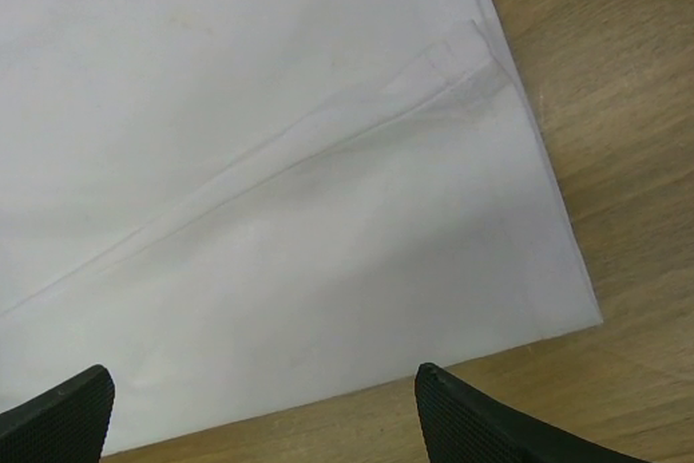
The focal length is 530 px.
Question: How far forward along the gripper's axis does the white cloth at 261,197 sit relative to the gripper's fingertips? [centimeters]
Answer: 10.5 centimetres.

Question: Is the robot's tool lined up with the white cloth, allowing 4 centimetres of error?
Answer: Yep.

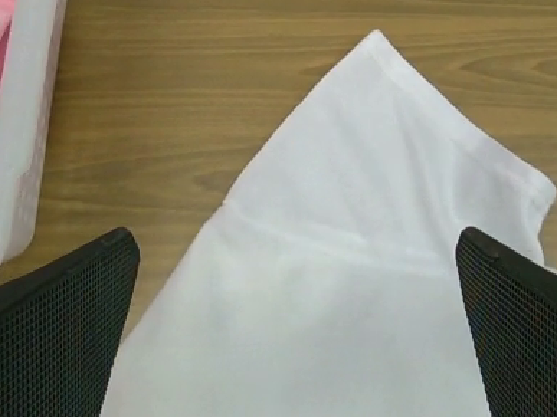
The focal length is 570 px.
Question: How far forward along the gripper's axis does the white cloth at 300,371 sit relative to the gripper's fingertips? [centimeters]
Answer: 2.9 centimetres.

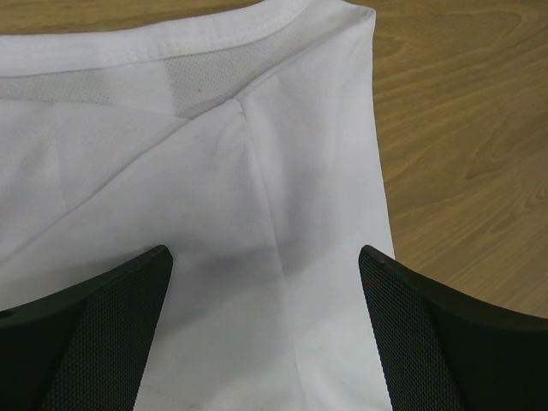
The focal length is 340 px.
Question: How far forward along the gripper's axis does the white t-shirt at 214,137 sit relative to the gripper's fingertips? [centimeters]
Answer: 4.4 centimetres.

